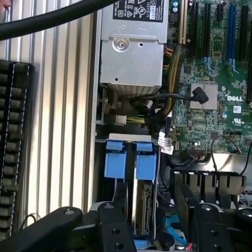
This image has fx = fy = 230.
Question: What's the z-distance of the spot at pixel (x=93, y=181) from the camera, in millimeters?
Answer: Around 237 mm.

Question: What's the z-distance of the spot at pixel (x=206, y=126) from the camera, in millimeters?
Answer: Around 381 mm.

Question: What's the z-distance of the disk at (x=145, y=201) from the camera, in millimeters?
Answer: Around 251 mm.

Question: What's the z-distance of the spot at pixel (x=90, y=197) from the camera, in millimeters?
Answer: Around 233 mm.

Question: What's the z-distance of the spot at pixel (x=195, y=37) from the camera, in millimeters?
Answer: Around 366 mm.

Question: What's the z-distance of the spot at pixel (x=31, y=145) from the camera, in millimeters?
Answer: Around 411 mm.

